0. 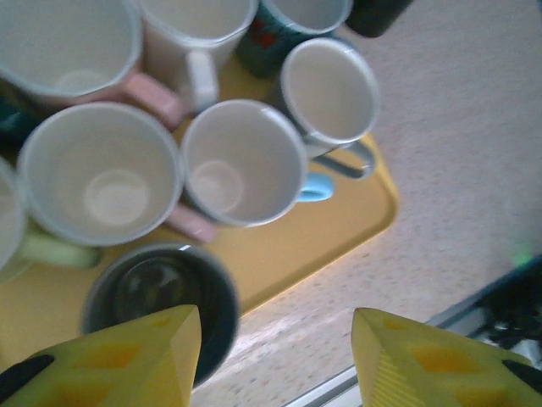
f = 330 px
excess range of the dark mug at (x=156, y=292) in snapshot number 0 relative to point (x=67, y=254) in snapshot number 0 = 9.3 cm
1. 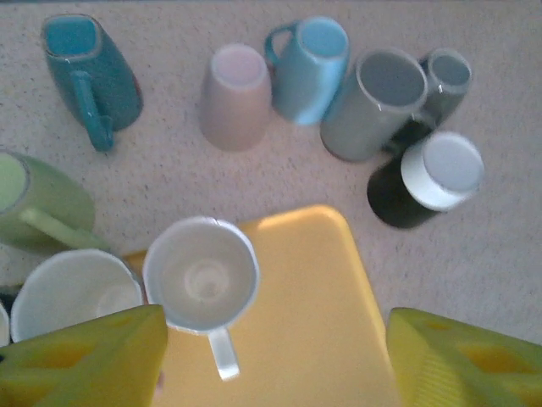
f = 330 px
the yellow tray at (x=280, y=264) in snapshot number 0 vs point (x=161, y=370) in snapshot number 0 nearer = point (x=161, y=370) in snapshot number 0
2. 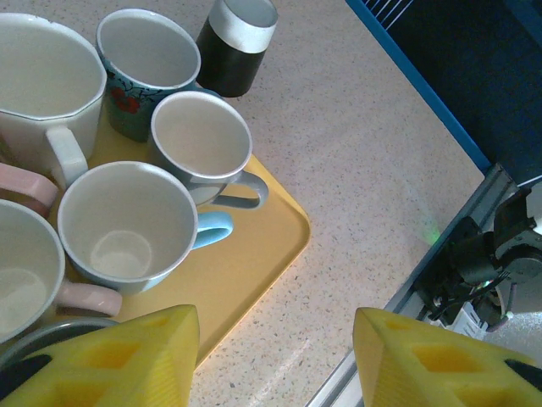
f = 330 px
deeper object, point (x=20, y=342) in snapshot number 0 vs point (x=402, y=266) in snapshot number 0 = point (x=402, y=266) in snapshot number 0
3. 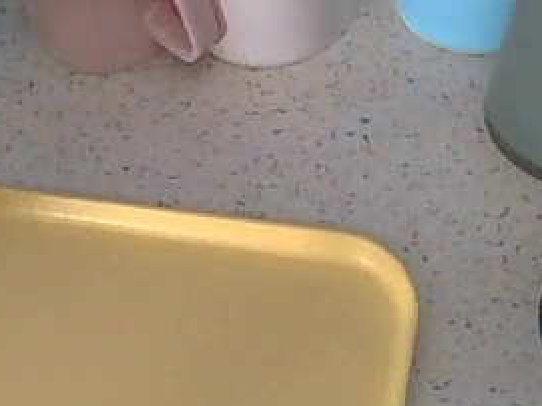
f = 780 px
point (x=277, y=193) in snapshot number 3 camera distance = 35.0 cm
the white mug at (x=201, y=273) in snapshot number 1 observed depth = 33.2 cm
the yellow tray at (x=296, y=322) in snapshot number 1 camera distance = 34.6 cm
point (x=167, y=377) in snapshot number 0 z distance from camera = 6.9 cm
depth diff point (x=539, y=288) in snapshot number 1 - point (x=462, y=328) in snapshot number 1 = 32.4 cm
